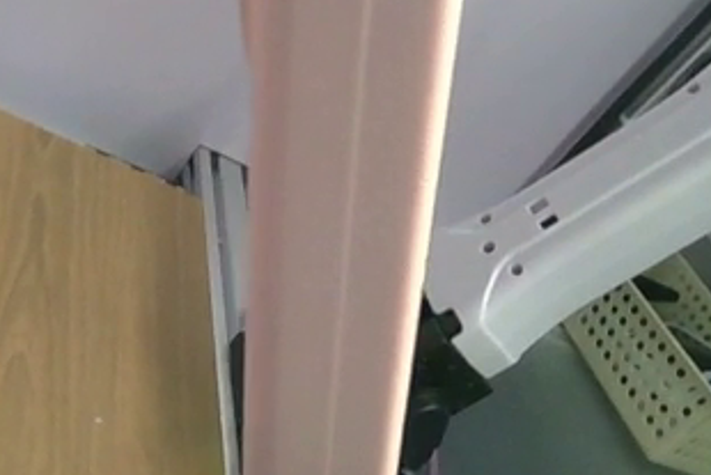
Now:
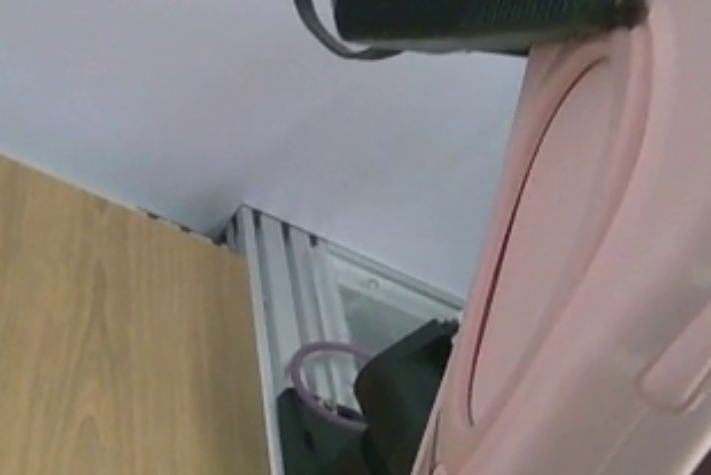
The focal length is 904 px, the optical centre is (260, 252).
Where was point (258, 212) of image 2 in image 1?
[216, 154]
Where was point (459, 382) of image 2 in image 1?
moved
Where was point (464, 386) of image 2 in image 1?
moved
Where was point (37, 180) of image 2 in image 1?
out of view
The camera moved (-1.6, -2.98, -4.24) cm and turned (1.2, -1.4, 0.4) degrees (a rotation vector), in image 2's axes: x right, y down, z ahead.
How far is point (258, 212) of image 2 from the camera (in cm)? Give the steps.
Same point in image 1: (216, 154)
Lens distortion: small
Without the rotation = (216, 154) rotated by (-1.2, 1.4, -0.4) degrees = (238, 173)
Shift in y = 173 − 212 = -39 px
Pixels from centre = 173 − 252 = -79 px
Depth = (focal length × move down − pixels from centre × move ahead) / shift = (904 × (-2.98) − (-79) × (-4.24)) / (-39) = (-2693.92 − 334.96) / (-39) = -3028.88 / (-39) = 77.7 cm
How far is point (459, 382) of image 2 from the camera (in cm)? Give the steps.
Same point in image 1: it moved, so can't triangulate
Depth ≈ 10.9 cm
